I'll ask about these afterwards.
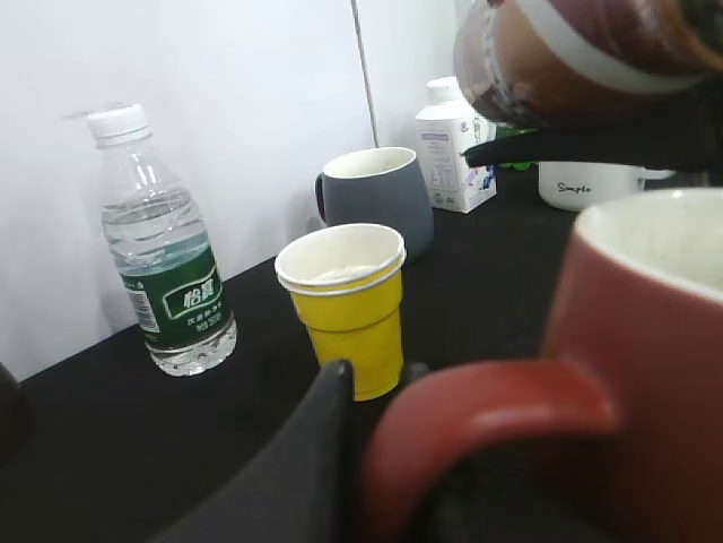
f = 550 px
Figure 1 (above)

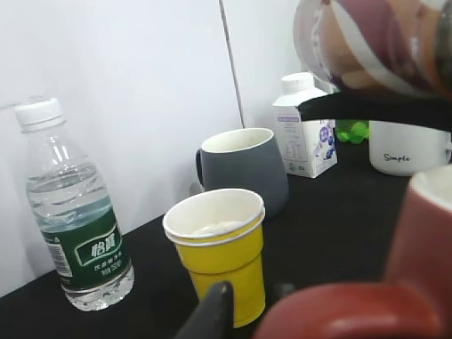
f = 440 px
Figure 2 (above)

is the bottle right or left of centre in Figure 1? left
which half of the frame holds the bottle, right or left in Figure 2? left
